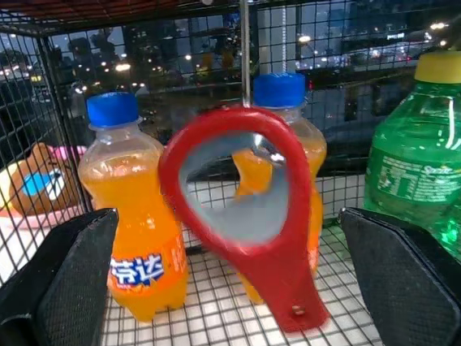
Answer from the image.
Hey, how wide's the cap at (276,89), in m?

Something like 0.020 m.

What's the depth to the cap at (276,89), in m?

I'd say 0.189 m.

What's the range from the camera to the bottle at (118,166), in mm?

Somewhere near 194 mm.

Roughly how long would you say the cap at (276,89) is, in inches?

It comes to about 1.2 in.

